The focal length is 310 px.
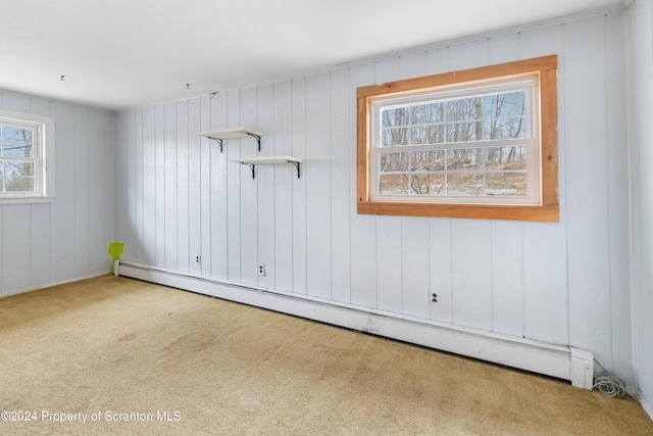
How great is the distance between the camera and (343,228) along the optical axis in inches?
107

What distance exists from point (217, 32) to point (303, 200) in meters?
1.46

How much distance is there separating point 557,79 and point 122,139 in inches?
189

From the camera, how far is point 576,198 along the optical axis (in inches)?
76.5

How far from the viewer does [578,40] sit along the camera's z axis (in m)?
1.93

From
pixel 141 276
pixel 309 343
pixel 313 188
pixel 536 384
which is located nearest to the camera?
pixel 536 384

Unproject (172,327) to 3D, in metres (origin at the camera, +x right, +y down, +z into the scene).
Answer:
(-1.31, 0.93, 2.64)

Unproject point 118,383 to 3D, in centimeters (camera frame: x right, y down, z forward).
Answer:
(-123, 98, 184)

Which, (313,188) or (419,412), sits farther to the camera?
(313,188)

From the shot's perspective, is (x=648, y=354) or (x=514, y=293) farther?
(x=514, y=293)

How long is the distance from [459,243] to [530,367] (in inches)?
34.9

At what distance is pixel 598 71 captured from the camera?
188cm

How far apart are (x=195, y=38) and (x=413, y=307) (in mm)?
2586

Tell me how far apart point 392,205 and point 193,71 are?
218 centimetres

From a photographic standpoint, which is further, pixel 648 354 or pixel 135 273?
pixel 135 273

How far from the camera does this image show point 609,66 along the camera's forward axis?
1857 millimetres

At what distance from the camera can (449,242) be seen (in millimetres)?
2320

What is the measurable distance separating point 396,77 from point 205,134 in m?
1.85

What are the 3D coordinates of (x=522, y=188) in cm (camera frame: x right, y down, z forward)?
(136, -20, 215)

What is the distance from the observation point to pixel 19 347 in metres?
2.25

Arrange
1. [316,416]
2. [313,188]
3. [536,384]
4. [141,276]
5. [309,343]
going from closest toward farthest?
[316,416], [536,384], [309,343], [313,188], [141,276]

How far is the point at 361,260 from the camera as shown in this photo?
265 centimetres

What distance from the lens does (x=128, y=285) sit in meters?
3.79
